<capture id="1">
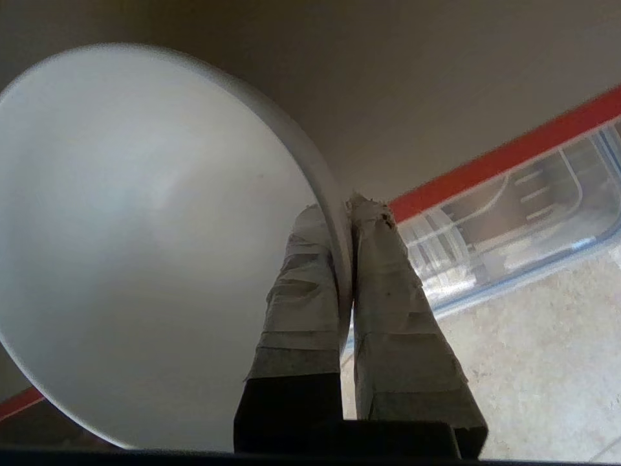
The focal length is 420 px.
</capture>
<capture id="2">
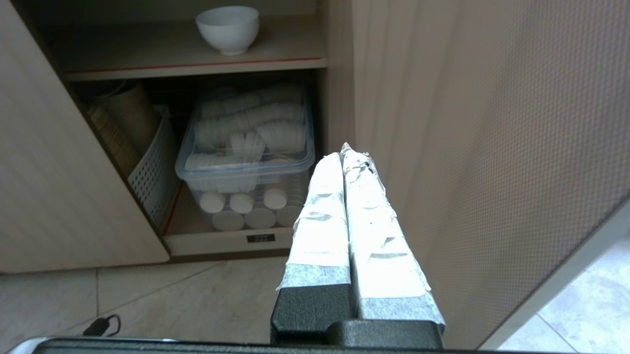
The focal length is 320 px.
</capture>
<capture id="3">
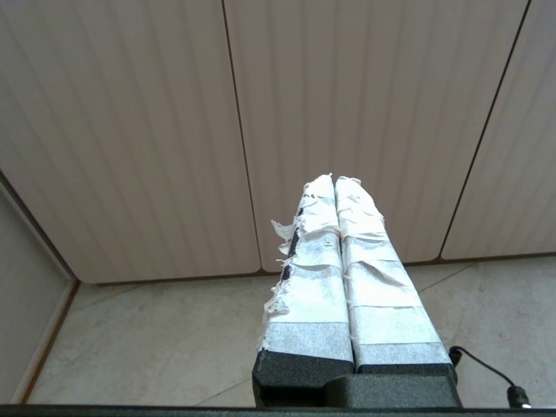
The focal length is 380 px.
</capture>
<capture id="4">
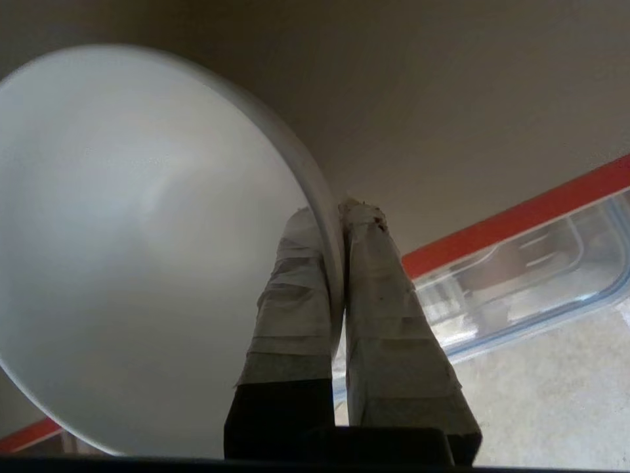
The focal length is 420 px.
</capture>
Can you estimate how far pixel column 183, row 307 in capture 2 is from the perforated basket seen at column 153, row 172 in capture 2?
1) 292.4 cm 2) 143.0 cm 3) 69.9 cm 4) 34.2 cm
4) 34.2 cm
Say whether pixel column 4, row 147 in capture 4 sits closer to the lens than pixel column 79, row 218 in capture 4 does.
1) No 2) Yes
2) Yes
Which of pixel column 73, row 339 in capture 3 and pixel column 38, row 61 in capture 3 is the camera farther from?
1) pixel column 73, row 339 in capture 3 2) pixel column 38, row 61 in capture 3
1) pixel column 73, row 339 in capture 3
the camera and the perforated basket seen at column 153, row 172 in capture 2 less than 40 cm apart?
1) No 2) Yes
1) No
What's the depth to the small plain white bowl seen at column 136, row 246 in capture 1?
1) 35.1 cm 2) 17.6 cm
2) 17.6 cm
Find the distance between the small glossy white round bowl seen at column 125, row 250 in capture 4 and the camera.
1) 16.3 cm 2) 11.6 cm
1) 16.3 cm
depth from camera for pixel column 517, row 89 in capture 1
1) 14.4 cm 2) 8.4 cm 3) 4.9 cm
1) 14.4 cm
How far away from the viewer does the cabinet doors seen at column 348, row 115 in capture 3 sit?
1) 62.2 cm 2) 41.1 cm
1) 62.2 cm
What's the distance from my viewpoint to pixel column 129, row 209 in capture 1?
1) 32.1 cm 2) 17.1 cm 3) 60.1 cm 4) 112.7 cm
2) 17.1 cm
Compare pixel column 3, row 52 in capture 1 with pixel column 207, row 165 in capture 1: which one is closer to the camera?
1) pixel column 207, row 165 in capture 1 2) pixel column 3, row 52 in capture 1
1) pixel column 207, row 165 in capture 1
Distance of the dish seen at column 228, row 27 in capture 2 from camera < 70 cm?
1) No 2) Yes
2) Yes
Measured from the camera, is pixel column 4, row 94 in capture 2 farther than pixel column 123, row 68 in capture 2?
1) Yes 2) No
2) No
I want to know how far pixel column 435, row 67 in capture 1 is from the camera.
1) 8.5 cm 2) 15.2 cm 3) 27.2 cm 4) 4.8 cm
2) 15.2 cm
